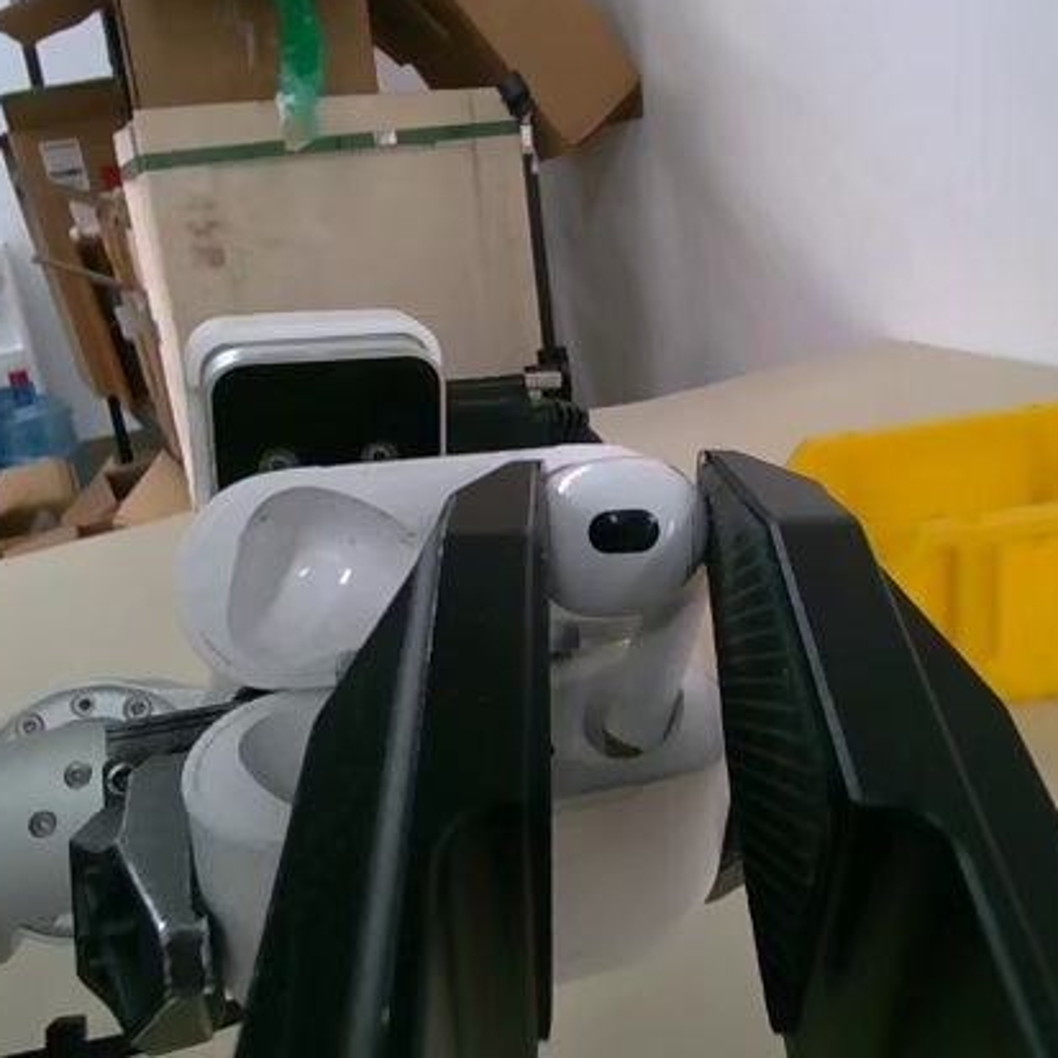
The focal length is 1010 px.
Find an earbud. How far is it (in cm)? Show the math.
Pixel: (618, 541)
Edge pixels: (626, 457), (626, 751)
Apparent span = 751 − 457 = 294 px
Real span ≈ 2.9 cm
Distance from the camera = focal length × real span / apparent span = 1010 × 2.9 / 294 = 10.0 cm
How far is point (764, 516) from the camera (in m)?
0.078
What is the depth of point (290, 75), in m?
0.983
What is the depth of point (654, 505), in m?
0.093
